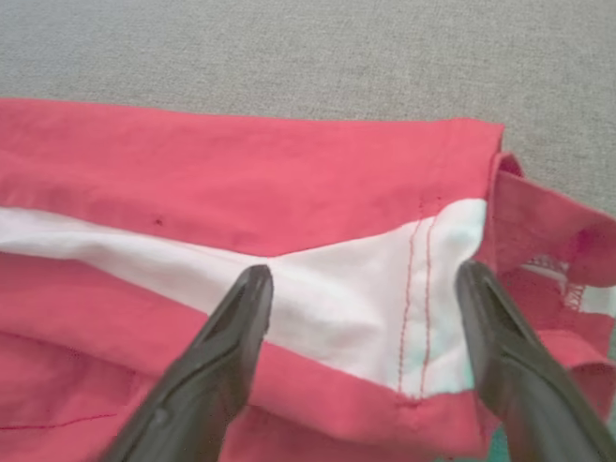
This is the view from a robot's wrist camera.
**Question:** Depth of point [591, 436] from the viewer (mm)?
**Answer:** Approx. 60 mm

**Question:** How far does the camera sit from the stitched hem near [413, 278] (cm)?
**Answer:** Approx. 11.4 cm

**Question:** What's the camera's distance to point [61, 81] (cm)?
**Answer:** Approx. 27.2 cm

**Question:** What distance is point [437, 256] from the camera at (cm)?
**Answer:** Approx. 11.2 cm

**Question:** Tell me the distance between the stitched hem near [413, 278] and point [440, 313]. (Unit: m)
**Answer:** Approx. 0.012 m

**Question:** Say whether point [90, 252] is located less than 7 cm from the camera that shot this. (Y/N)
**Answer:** N

